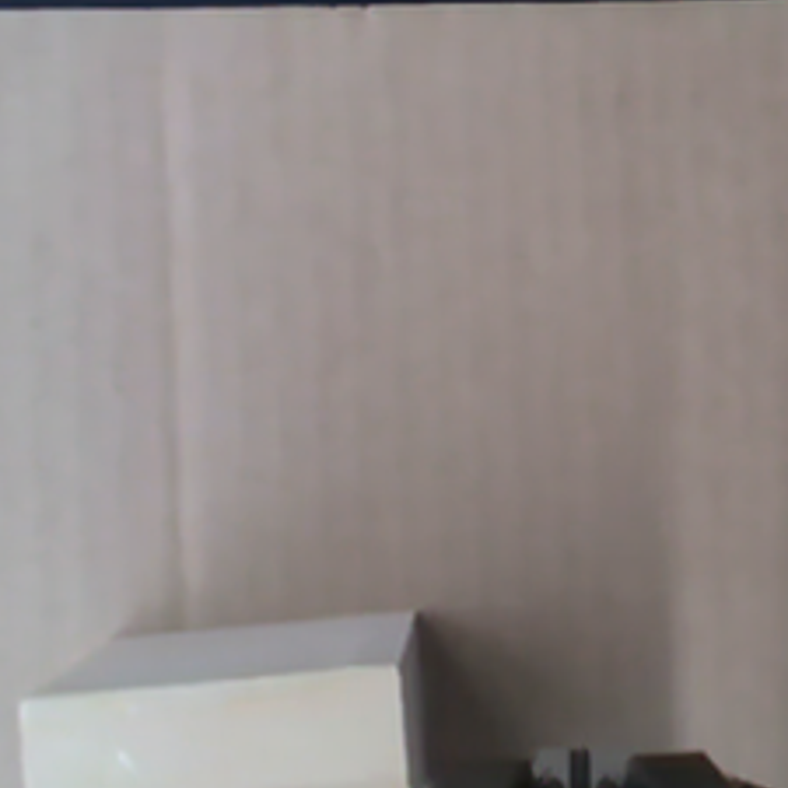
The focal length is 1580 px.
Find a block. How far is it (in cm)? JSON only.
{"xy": [222, 737], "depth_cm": 25.2}
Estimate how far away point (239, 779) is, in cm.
25.2
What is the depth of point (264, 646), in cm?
28.4
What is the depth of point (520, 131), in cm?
32.1
